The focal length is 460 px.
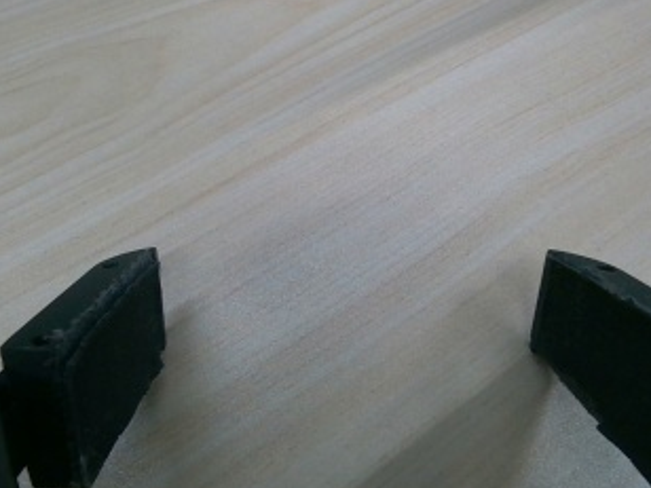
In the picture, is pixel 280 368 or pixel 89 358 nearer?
pixel 89 358

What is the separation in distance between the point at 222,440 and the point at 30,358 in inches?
2.73

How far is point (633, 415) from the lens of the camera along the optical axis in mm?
79

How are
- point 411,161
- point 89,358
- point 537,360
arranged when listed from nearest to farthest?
1. point 89,358
2. point 537,360
3. point 411,161

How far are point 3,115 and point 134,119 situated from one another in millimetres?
51

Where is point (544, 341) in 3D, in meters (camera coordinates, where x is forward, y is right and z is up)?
(0.103, 0.048, -0.022)

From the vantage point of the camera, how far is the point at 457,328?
13.5 centimetres

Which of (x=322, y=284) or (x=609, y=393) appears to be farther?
(x=322, y=284)

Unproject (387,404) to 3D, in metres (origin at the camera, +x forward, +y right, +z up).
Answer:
(0.124, 0.017, -0.043)

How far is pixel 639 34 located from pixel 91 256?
232mm

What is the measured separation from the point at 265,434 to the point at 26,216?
0.107 metres

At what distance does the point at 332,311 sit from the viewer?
0.445 feet

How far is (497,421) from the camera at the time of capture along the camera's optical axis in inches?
4.85

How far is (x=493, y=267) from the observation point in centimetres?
14.4

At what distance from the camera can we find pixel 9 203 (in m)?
0.151

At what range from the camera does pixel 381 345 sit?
13.1 cm

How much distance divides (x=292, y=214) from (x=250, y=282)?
0.089ft

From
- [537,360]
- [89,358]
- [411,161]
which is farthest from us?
[411,161]

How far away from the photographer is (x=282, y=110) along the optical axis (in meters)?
0.172

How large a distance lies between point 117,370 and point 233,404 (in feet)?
0.168

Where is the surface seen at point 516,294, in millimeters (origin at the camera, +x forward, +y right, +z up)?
(137, 56, -15)

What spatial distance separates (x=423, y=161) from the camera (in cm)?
16.3

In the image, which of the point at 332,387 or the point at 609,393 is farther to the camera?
the point at 332,387
